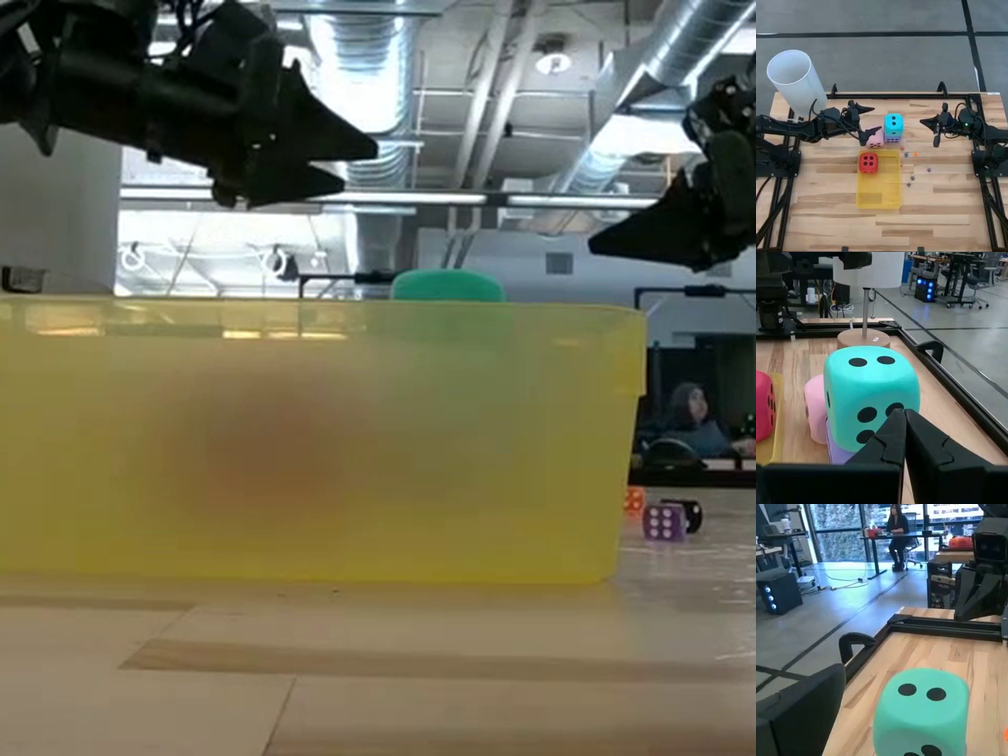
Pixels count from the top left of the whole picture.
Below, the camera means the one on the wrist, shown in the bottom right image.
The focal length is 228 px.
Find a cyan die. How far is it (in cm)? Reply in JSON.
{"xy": [919, 713], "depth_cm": 18.6}
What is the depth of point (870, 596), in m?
3.720
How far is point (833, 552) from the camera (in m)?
5.252
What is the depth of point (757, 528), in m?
3.403
